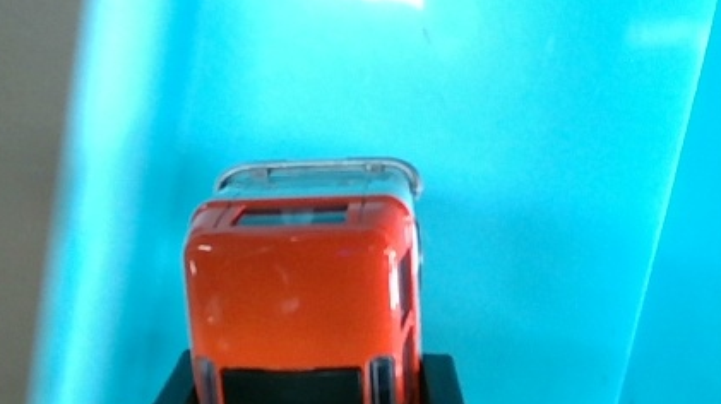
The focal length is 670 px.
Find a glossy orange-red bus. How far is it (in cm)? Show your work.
Pixel: (302, 249)
Edge pixels: (194, 361), (418, 357)
Apparent size = √((418 - 194)² + (361 - 357)²) = 224 px
Physical size ≈ 4.5 cm
Depth = focal length × physical size / apparent size = 670 × 4.5 / 224 = 13.5 cm
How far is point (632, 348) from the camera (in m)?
0.297
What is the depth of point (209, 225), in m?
0.131
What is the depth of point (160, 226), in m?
0.275
